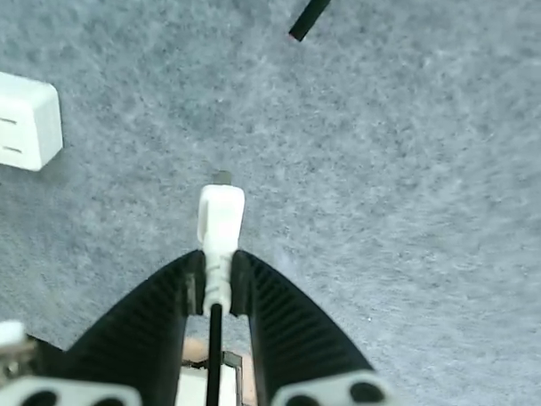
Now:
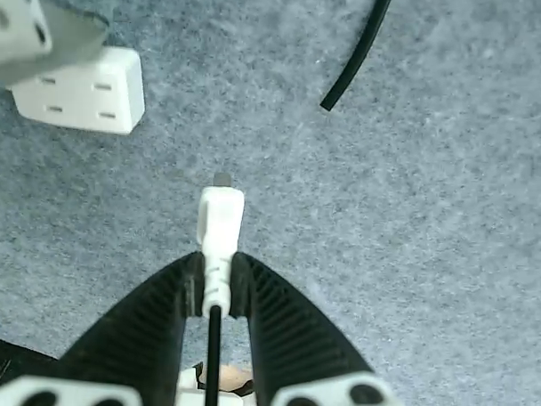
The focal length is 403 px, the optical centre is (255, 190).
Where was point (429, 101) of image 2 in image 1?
[432, 36]
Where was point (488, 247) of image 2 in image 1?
[490, 223]
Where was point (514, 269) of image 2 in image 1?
[519, 249]
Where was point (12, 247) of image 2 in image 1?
out of view
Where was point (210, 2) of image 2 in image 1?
out of view
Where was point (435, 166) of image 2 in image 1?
[432, 122]
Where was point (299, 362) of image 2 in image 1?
on the gripper
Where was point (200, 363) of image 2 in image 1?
hidden
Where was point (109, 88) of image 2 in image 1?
moved
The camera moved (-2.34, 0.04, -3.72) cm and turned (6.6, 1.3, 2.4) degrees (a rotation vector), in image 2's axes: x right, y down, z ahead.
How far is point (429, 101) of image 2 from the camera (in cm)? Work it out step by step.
Match in image 1: (432, 36)
Lens distortion: small
Corrected for the turn = (432, 36) rotated by (-6.6, -1.3, -2.4) degrees = (410, 82)
Shift in x = 410 - 429 = -19 px
Pixels from centre = 410 - 255 = 155 px
Depth = (focal length * move right - pixels from centre * move ahead) / shift = (403 * (-2.34) - 155 * (-3.72)) / (-19) = (-943.02 - (-576.6)) / (-19) = -366.42 / (-19) = 19.3 cm
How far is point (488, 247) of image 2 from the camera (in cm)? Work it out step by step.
Match in image 1: (490, 223)
Lens distortion: small
Corrected for the turn = (490, 223) rotated by (-6.6, -1.3, -2.4) degrees = (483, 260)
Shift in y = 260 - 247 = 13 px
Pixels from centre = 260 - 190 = 70 px
Depth = (focal length * move down - pixels from centre * move ahead) / shift = (403 * 0.04 - 70 * (-3.72)) / 13 = (16.12 - (-260.4)) / 13 = 276.52 / 13 = 21.3 cm
